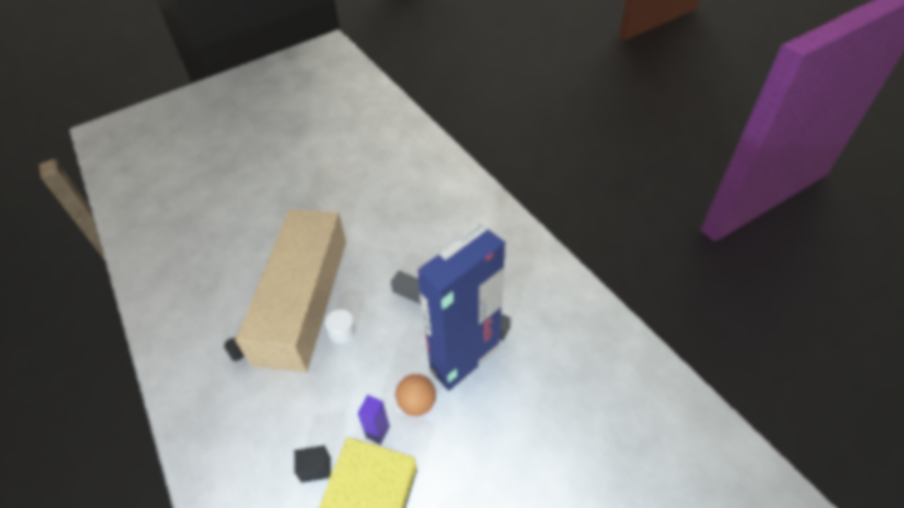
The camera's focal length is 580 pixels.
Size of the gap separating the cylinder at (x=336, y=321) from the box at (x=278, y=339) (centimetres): 1.1
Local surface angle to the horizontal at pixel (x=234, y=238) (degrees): 0
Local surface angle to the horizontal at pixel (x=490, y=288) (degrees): 90
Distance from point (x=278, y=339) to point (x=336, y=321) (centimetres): 7.6
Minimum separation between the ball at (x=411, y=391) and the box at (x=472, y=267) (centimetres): 1.2
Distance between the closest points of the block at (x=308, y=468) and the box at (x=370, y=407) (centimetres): 3.9
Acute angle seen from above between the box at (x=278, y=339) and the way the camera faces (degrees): 9
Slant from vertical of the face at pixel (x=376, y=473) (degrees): 90
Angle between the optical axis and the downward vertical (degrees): 39
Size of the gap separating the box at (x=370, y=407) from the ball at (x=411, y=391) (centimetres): 1.6
